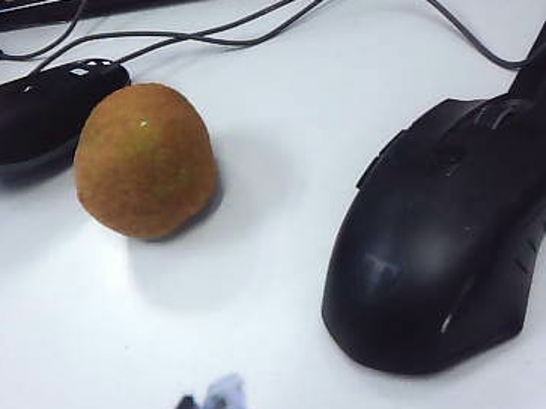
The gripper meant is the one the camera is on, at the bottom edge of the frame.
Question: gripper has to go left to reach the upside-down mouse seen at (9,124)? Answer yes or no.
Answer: Yes.

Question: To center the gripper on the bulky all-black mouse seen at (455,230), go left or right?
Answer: Right.

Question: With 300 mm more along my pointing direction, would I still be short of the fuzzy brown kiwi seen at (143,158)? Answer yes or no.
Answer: No.

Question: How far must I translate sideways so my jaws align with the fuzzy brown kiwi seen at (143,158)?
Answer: Left: 40 mm.

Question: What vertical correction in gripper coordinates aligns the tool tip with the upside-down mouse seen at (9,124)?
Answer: Down: 77 mm.

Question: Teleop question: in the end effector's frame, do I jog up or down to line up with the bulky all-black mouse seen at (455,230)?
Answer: Down.

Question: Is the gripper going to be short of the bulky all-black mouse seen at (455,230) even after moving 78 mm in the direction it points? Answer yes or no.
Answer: Yes.

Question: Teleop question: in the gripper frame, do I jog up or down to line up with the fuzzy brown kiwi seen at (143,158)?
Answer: Down.

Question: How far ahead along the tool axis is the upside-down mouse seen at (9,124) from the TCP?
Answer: 208 mm.

